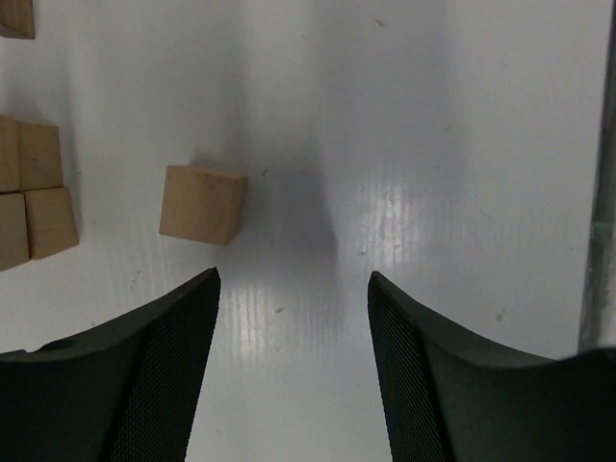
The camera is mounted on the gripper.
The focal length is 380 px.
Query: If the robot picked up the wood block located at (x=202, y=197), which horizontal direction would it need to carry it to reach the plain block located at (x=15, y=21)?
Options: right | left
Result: left
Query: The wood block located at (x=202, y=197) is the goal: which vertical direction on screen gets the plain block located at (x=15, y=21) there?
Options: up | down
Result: down
